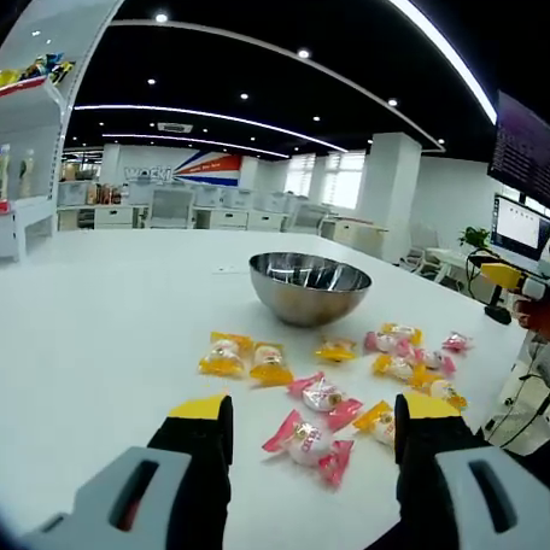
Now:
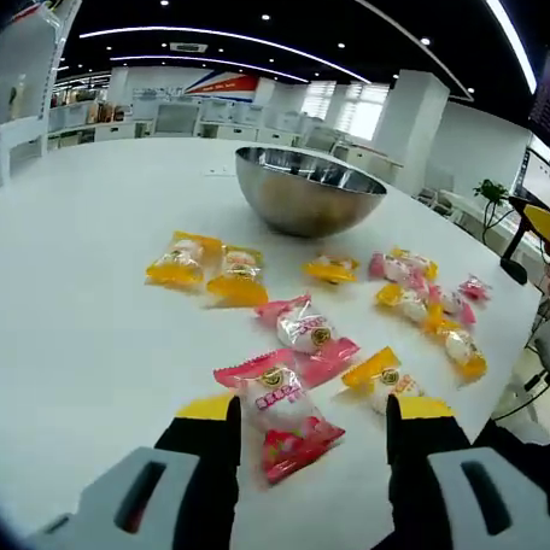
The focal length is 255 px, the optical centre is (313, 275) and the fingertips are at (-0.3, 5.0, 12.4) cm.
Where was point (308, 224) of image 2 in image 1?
[314, 319]
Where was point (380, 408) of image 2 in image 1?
[382, 437]
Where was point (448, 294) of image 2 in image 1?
[430, 354]
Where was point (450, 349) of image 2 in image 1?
[433, 395]
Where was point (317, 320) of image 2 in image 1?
[331, 388]
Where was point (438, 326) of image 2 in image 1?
[423, 380]
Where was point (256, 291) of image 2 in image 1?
[285, 374]
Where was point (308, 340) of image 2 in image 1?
[326, 403]
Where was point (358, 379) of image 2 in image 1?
[364, 423]
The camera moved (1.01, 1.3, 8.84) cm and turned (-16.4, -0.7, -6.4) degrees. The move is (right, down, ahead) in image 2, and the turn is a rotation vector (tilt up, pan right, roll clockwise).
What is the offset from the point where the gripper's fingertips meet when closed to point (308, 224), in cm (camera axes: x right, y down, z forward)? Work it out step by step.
In image 1: (314, 319)
Lens distortion: small
With the camera's turn undone = (314, 319) rotated by (16.4, 0.7, 6.4) degrees = (316, 246)
Parallax in y = 246 - 224 = 22 px
Pixels from centre = 246 - 275 = -29 px
Depth = (focal length * move down - pixels from centre * move ahead) / parallax = (255 * 1.3 - (-29) * 8.84) / 22 = (331.5 - (-256.36)) / 22 = 587.86 / 22 = 26.7 cm
Right of the camera = (x - centre x) * depth / focal length = (308 - 313) * 26.7 / 255 = -0.5 cm
Down from the camera = (y - centre y) * depth / focal length = (224 - 275) * 26.7 / 255 = -5.3 cm
Offset = (right, down, depth) - fingertips = (-0.5, -5.3, 26.7) - (-0.3, 5.0, 12.4) = (-0.2, -10.3, 14.3) cm
If I closed now, would that point be between the fingertips? no
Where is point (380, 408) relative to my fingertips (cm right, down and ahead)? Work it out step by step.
In image 1: (382, 437)
Lens distortion: too large to triangulate
Estimated depth: about 14.2 cm
Right of the camera: about 4.2 cm
Down from the camera: about 8.4 cm
Offset = (right, down, depth) - fingertips = (4.2, 8.4, 14.2) - (-0.3, 5.0, 12.4) = (4.5, 3.4, 1.8) cm
If I closed now, would that point be between the fingertips? no
